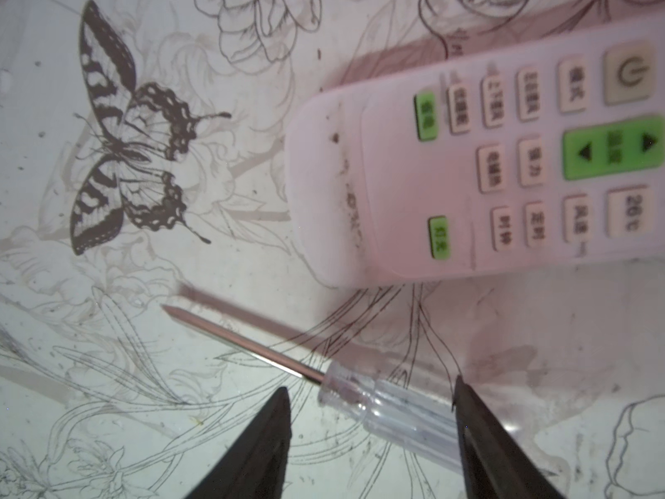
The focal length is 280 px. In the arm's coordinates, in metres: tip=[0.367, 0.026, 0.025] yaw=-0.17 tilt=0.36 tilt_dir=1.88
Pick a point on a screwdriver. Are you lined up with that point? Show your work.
Screwdriver: pixel (396, 413)
Spot straight below the gripper: (375, 373)
Gap right in the picture: about 0.008 m
Gap up in the picture: about -0.015 m
Picture right, in the arm's axes = (cos(yaw), sin(yaw)) = (cos(-0.17), sin(-0.17)) = (0.986, -0.169)
Picture up, in the arm's axes = (-sin(yaw), cos(yaw)) = (0.169, 0.986)
Move = gap right * picture right + gap up * picture up = 0.008 * (0.986, -0.169) + (-0.015) * (0.169, 0.986) = (0.005, -0.016) m
Goal = tip + move = (0.367, 0.026) + (0.005, -0.016) = (0.372, 0.010) m
Distance to move = sqrt(0.005^2 + (-0.016)^2) = 0.017 m
Lined up (within 0.02 m)? 0.017 < 0.02, so yes
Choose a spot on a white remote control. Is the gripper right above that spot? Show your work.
White remote control: pixel (593, 144)
Spot straight below the gripper: (375, 373)
Gap right in the picture: about 0.056 m
Gap up in the picture: about 0.077 m
Picture right, in the arm's axes = (cos(yaw), sin(yaw)) = (cos(-0.17), sin(-0.17)) = (0.986, -0.169)
Picture up, in the arm's axes = (-sin(yaw), cos(yaw)) = (0.169, 0.986)
Move = gap right * picture right + gap up * picture up = 0.056 * (0.986, -0.169) + 0.077 * (0.169, 0.986) = (0.068, 0.066) m
Goal = tip + move = (0.367, 0.026) + (0.068, 0.066) = (0.435, 0.092) m
Distance to move = sqrt(0.068^2 + 0.066^2) = 0.095 m
Lined up (within 0.02 m)? 0.095 >= 0.02, so no
